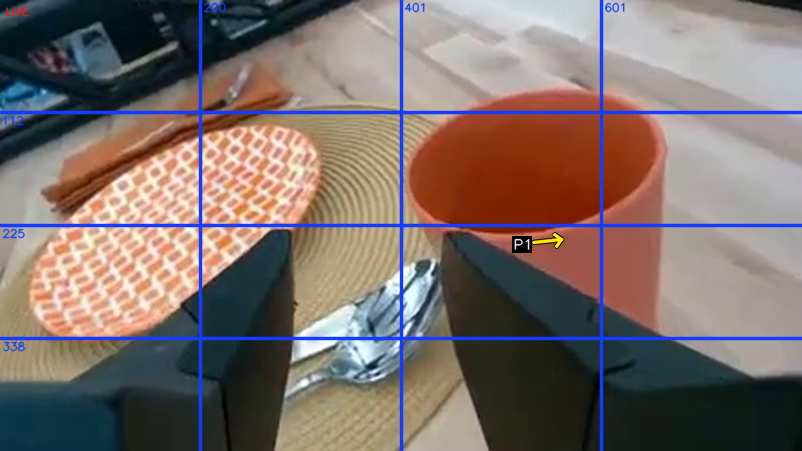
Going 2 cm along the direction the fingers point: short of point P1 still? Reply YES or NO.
YES
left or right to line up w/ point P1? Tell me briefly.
Should be right.
